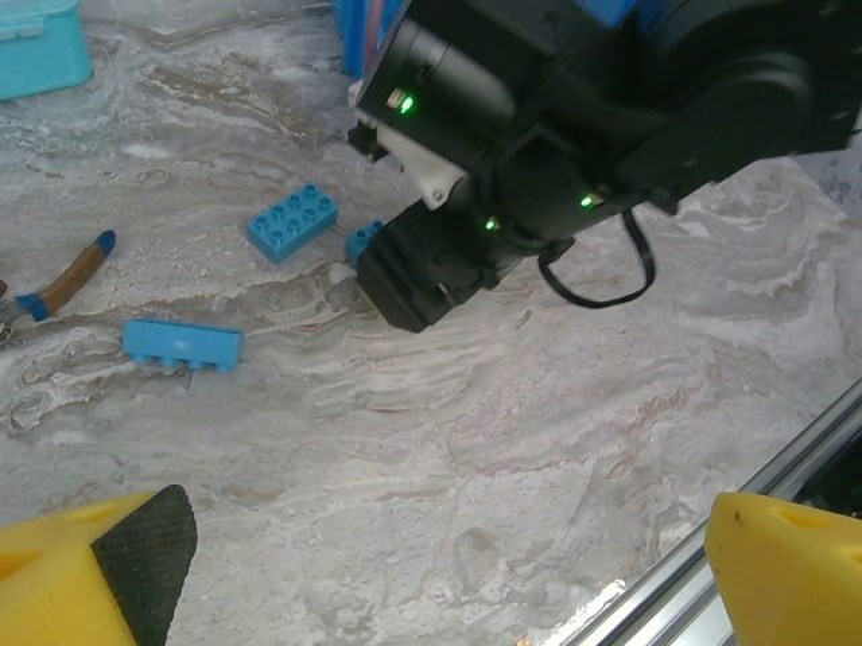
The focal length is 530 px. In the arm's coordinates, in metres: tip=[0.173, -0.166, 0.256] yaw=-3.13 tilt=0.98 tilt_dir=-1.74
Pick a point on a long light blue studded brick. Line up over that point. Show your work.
Long light blue studded brick: pixel (288, 225)
Where the gripper would land: (334, 590)
Error right in the image ≈ -0.057 m
Error up in the image ≈ 0.234 m
Image right, in the arm's axes = (cos(yaw), sin(yaw)) = (cos(-3.13), sin(-3.13)) = (-1.000, -0.012)
Image up, in the arm's axes = (-sin(yaw), cos(yaw)) = (0.012, -1.000)
Move = error right × image right + error up × image up = -0.057 × (-1.000, -0.012) + 0.234 × (0.012, -1.000) = (0.060, -0.233) m
Goal = tip + move = (0.173, -0.166) + (0.060, -0.233) = (0.233, -0.399) m
Distance to move = √(0.060² + (-0.233)²) = 0.241 m
Already lined up (within 0.02 m)? 0.241 ≥ 0.02, so no
